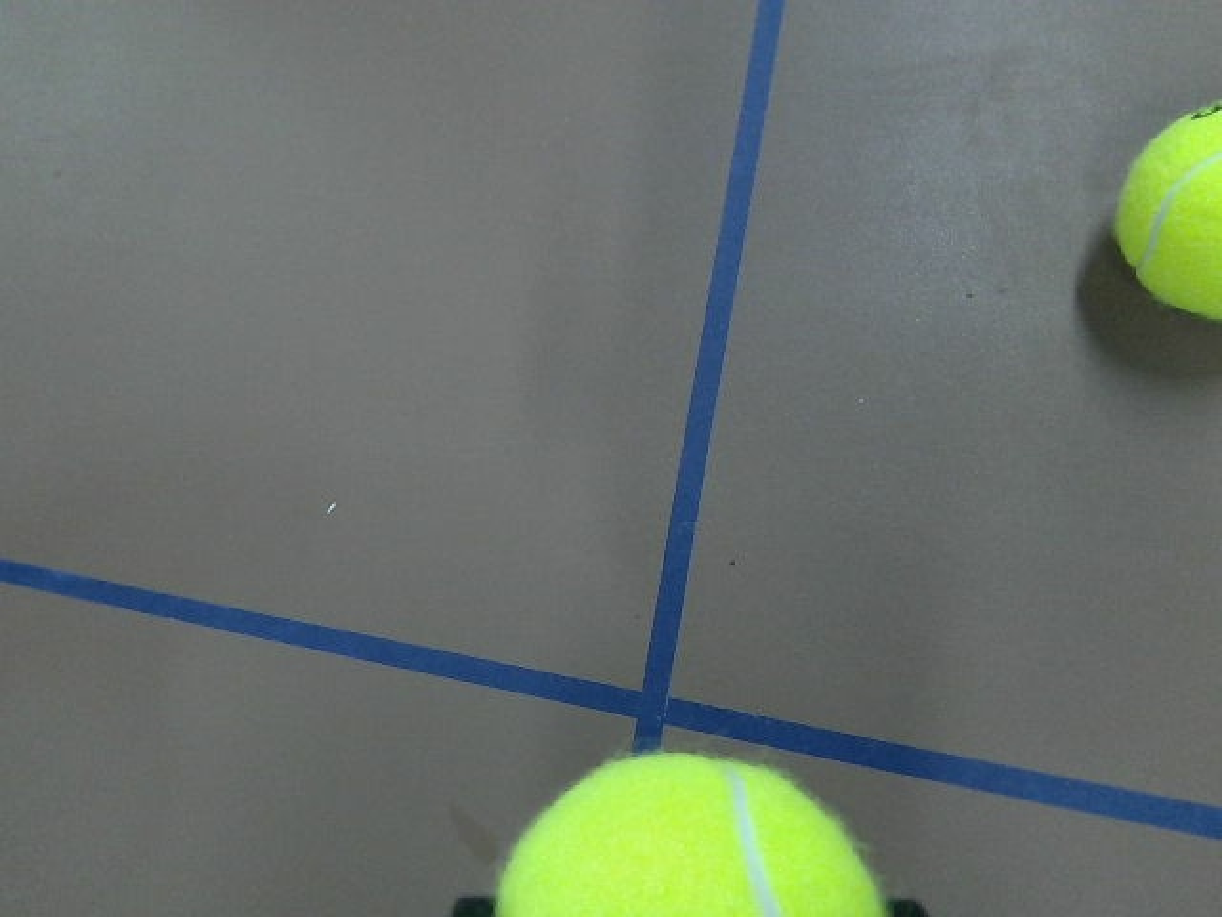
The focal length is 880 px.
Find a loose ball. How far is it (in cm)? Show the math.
Location: (1179, 190)
Edge pixels: (1167, 127), (1167, 306)
Size in the image = 306 − 127 = 179 px
Physical size ≈ 5.6 cm
Distance from the camera = focal length × physical size / size in the image = 880 × 5.6 / 179 = 27.5 cm
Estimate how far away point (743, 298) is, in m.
0.341
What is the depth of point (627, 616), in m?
0.335
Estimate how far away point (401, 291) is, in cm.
37.3
